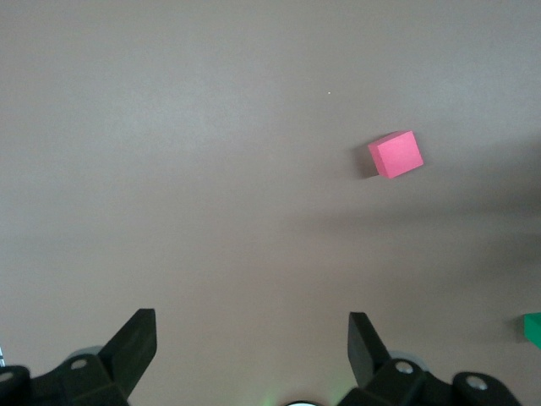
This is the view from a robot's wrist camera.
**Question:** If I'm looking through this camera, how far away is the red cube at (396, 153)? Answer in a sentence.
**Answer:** The estimated depth of the red cube at (396, 153) from the camera is 52.7 cm.

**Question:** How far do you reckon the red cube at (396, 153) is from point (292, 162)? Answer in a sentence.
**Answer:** Between the red cube at (396, 153) and point (292, 162), the distance is 17.7 cm.

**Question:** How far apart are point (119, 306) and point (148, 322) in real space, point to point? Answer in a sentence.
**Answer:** Between point (119, 306) and point (148, 322), the distance is 61.3 cm.

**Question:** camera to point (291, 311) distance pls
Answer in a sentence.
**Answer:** The distance between the lens and point (291, 311) is 65.9 cm.

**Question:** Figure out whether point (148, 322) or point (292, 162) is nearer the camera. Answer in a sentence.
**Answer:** Of point (148, 322) and point (292, 162), the one nearer the lens is point (148, 322).

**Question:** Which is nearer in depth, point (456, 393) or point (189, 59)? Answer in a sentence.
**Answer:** The nearer to the camera, of point (456, 393) and point (189, 59), is point (456, 393).

